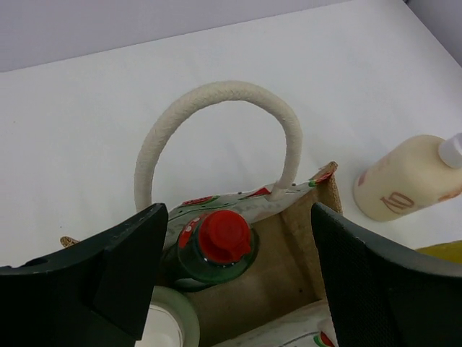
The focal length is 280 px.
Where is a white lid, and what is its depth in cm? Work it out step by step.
Position in the image: (450, 151)
Opposite edges: (450, 138), (450, 166)
Apparent size = 166 - 138 = 28 px
True size ~ 2.8 cm
Distance from the camera = focal length * true size / apparent size = 280 * 2.8 / 28 = 28.0 cm
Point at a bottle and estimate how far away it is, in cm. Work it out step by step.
Position in the image: (417, 176)
Opposite edges: (400, 145), (423, 208)
Apparent size = sqrt((423 - 400)**2 + (208 - 145)**2) = 67 px
True size ~ 7.5 cm
Distance from the camera = focal length * true size / apparent size = 280 * 7.5 / 67 = 31.3 cm
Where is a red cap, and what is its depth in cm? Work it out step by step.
Position in the image: (224, 230)
Opposite edges: (223, 210), (225, 263)
Apparent size = sqrt((225 - 223)**2 + (263 - 210)**2) = 53 px
True size ~ 3.0 cm
Distance from the camera = focal length * true size / apparent size = 280 * 3.0 / 53 = 15.8 cm
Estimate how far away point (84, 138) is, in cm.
38.5
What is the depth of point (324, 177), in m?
0.23
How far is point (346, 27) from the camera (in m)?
0.54
